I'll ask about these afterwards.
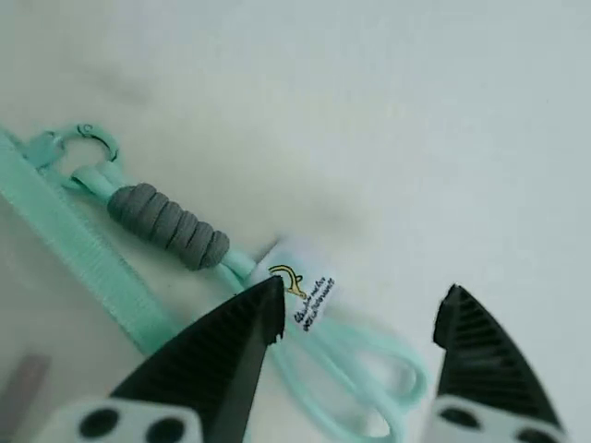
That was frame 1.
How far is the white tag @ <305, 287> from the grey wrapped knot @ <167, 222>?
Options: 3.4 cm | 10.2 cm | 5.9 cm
5.9 cm
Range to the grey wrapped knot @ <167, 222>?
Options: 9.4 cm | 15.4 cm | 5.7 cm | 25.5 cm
15.4 cm
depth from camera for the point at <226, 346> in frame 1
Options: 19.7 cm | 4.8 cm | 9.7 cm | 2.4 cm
9.7 cm
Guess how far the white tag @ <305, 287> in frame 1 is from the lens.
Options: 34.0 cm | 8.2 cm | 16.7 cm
16.7 cm
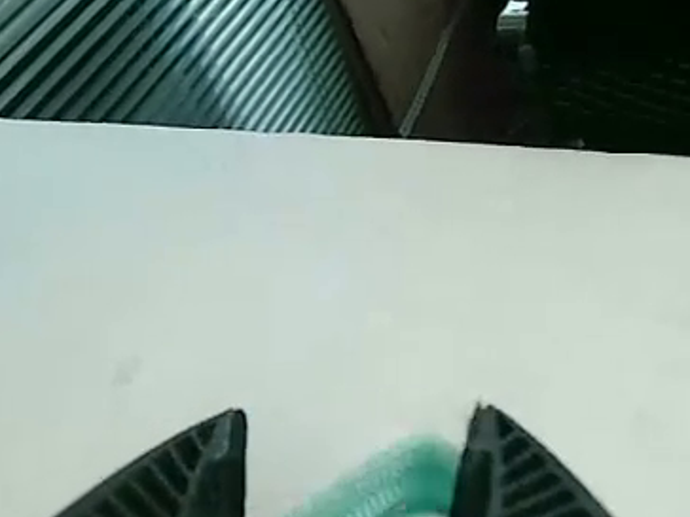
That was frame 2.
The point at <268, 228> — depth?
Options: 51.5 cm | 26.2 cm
51.5 cm
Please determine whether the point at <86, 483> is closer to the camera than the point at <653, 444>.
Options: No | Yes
No
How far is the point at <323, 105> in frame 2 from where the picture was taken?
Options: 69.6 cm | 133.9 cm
133.9 cm
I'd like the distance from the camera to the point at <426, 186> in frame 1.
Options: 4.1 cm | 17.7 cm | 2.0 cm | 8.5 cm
17.7 cm
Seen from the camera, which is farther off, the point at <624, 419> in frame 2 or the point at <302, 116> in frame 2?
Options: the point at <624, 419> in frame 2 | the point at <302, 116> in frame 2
the point at <302, 116> in frame 2
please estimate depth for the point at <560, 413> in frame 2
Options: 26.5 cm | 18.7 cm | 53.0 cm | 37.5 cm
37.5 cm
